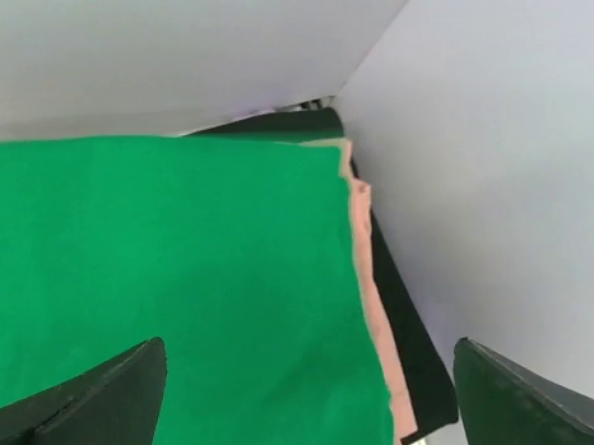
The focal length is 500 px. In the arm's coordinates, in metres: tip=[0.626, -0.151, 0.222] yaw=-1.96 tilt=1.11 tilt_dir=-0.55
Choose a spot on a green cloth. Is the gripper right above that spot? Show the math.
Green cloth: pixel (49, 254)
Going straight down, the gripper lands at: (239, 370)
Error right in the image: about -0.094 m
Error up in the image: about 0.053 m
Image right, in the arm's axes = (cos(yaw), sin(yaw)) = (cos(-1.96), sin(-1.96)) = (-0.379, -0.925)
Image up, in the arm's axes = (-sin(yaw), cos(yaw)) = (0.925, -0.379)
Move = error right * image right + error up * image up = -0.094 * (-0.379, -0.925) + 0.053 * (0.925, -0.379) = (0.085, 0.067) m
Goal = tip + move = (0.626, -0.151) + (0.085, 0.067) = (0.711, -0.084) m
Length of the move = sqrt(0.085^2 + 0.067^2) = 0.108 m
Lined up (within 0.02 m)? 0.108 >= 0.02, so no
